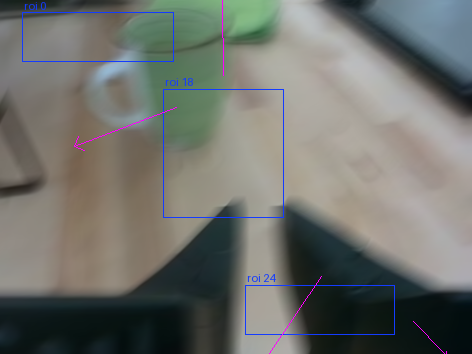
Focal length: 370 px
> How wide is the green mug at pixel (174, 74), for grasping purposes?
9.1 cm.
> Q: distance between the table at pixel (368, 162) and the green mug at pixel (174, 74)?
18.6 cm.
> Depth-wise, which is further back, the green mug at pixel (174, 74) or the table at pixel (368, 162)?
The table.
